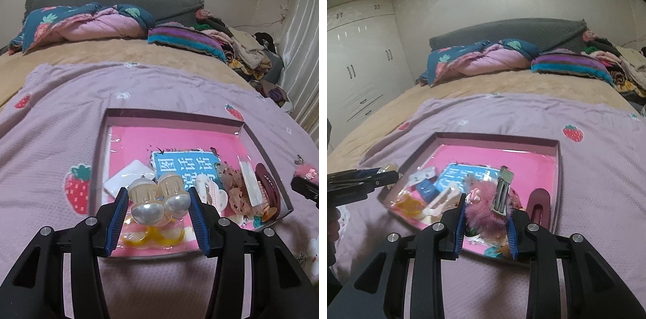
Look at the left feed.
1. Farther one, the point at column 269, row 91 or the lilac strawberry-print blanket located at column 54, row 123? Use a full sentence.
In this photo, of the point at column 269, row 91 and the lilac strawberry-print blanket located at column 54, row 123, the more distant one is the point at column 269, row 91.
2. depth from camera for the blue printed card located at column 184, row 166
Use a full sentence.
The blue printed card located at column 184, row 166 appears at a camera distance of 0.245 m.
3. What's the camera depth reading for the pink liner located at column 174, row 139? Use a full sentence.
The pink liner located at column 174, row 139 lies at roughly 0.284 m from the camera.
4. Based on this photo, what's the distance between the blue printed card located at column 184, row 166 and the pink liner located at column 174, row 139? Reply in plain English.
Straight-line distance, the blue printed card located at column 184, row 166 to the pink liner located at column 174, row 139: 0.064 m.
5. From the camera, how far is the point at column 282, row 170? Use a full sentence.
Seen from the camera, the point at column 282, row 170 lies at a depth of 0.297 m.
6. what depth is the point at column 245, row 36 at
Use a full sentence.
From the lens, the point at column 245, row 36 is about 1.215 m away.
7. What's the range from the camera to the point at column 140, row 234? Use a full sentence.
In this image, the depth of the point at column 140, row 234 is roughly 0.155 m.
